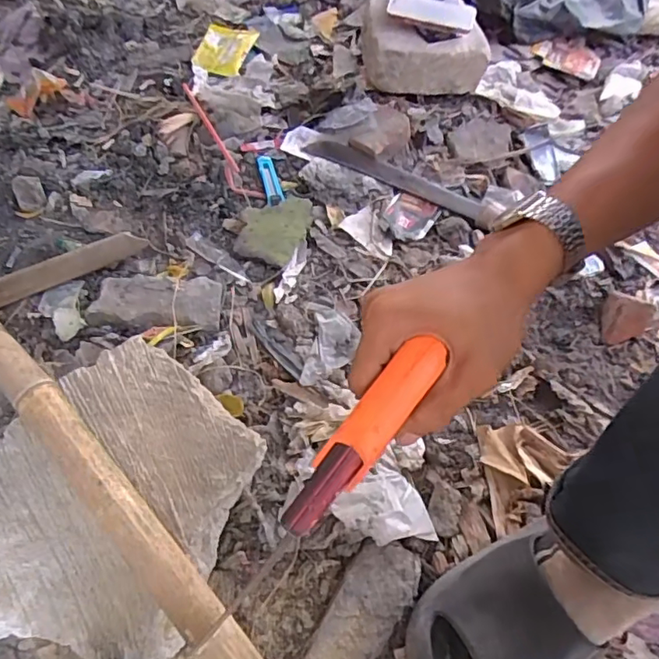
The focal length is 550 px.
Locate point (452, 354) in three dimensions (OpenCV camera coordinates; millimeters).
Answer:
(69, 15, 315)

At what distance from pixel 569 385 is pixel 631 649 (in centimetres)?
27.0

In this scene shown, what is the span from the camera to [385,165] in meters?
0.854

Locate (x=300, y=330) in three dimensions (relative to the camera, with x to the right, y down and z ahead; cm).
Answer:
(-3.8, 0.2, 68.6)

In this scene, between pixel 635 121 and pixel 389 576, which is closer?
pixel 635 121

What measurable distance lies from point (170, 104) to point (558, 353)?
2.279 feet

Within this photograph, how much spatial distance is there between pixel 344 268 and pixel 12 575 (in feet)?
1.683

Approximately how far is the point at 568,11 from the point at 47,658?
4.014 ft

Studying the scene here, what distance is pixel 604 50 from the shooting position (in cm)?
103.8

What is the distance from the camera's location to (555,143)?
897 millimetres

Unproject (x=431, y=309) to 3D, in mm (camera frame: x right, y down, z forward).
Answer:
(59, -11, 324)

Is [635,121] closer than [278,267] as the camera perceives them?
Yes

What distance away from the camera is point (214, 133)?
864 millimetres

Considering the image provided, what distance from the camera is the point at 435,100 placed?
947 mm

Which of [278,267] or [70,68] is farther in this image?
[70,68]

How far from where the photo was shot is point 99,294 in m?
0.690

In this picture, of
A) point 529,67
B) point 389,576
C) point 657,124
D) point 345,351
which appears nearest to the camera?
point 657,124

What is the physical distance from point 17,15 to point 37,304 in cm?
62.3

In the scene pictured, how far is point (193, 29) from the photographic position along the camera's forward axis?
1.039 meters

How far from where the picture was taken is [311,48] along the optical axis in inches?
39.93

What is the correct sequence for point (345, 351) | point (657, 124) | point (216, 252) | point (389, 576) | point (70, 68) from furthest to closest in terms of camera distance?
point (70, 68), point (216, 252), point (345, 351), point (389, 576), point (657, 124)

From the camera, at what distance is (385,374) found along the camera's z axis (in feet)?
1.049

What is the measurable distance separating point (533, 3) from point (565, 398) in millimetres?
748
